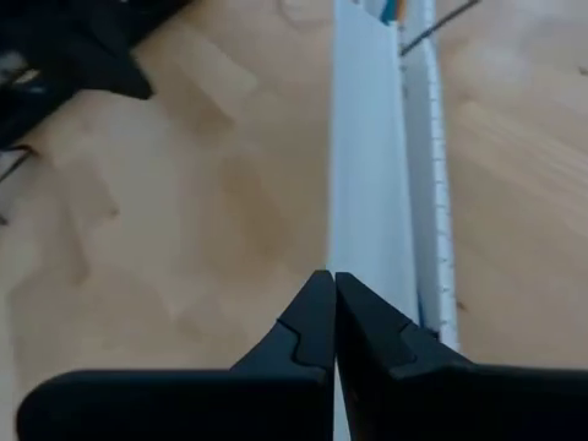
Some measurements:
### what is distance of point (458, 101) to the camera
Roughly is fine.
Roughly 28 cm from the viewpoint.

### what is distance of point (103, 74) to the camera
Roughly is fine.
Roughly 26 cm from the viewpoint.

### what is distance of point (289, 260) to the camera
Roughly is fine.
Roughly 26 cm from the viewpoint.

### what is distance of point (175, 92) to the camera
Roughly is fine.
Roughly 41 cm from the viewpoint.

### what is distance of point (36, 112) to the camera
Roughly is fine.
Roughly 48 cm from the viewpoint.

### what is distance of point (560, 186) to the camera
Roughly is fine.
Roughly 22 cm from the viewpoint.

